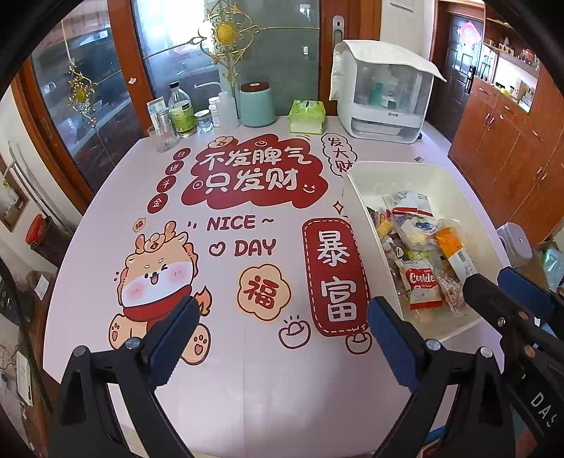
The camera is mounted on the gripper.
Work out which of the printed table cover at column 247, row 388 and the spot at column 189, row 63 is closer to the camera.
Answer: printed table cover at column 247, row 388
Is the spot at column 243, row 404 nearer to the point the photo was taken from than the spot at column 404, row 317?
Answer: yes
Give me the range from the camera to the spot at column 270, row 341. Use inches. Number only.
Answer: 10.9
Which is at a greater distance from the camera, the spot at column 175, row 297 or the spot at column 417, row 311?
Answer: spot at column 175, row 297
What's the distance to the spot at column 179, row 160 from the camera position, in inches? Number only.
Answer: 21.4
